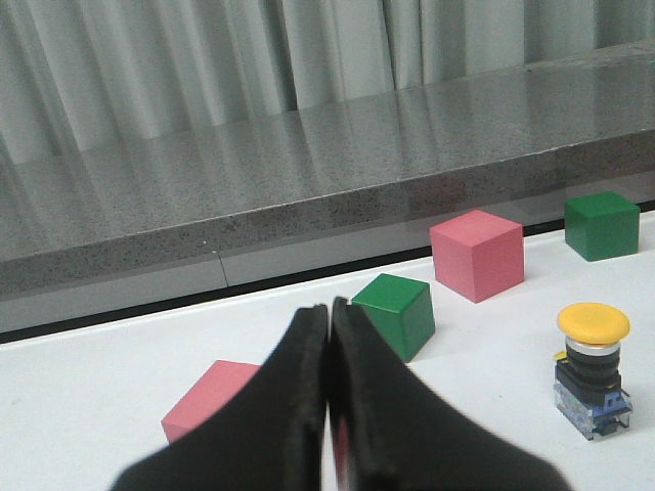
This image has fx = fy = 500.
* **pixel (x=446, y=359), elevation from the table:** 0 millimetres
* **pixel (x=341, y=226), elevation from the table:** 56 millimetres
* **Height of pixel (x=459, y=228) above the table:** 59 millimetres
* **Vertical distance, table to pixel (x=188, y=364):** 0 millimetres
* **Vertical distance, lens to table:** 268 millimetres
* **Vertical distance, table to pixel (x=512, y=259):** 29 millimetres
